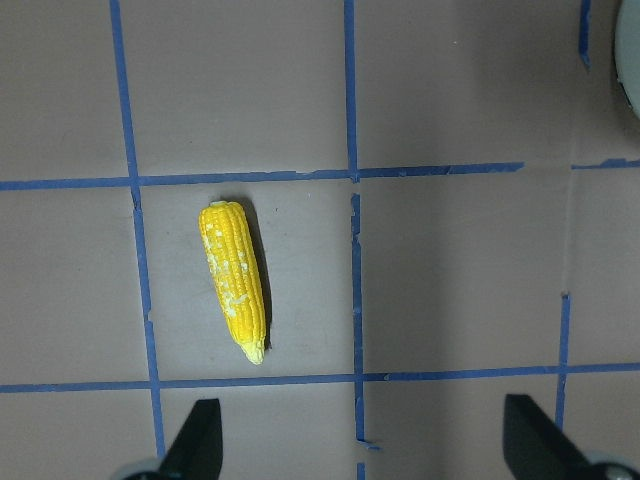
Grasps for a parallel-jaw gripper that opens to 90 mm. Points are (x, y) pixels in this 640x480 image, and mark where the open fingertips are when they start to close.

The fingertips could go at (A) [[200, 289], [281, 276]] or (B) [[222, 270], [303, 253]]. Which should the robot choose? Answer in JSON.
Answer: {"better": "A", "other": "finger_hits_object"}

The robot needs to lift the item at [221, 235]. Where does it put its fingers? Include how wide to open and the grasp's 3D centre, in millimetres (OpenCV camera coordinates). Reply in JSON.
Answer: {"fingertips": [[211, 288], [270, 277]], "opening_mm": 66, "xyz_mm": [-89, 45, 504]}

